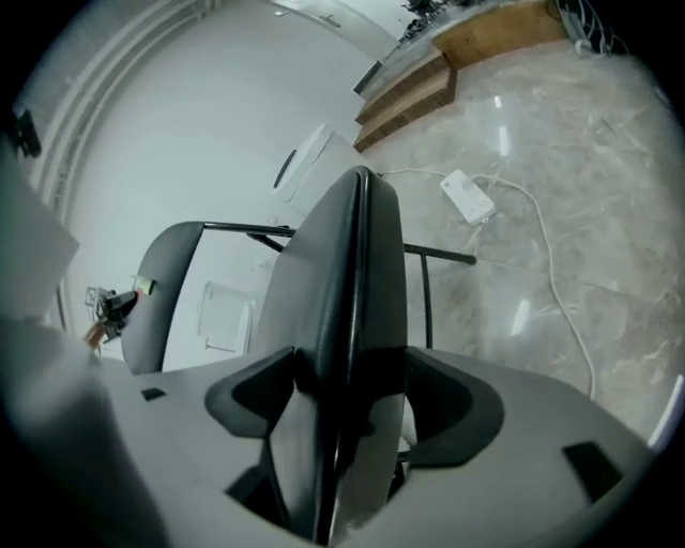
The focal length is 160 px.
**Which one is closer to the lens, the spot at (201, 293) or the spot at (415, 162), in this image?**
spot at (415, 162)

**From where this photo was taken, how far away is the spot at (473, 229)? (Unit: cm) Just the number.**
39.2

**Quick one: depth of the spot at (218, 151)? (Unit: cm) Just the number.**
91.8

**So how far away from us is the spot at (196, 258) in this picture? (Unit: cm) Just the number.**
102.1

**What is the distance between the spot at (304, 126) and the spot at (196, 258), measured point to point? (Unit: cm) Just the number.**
145.1

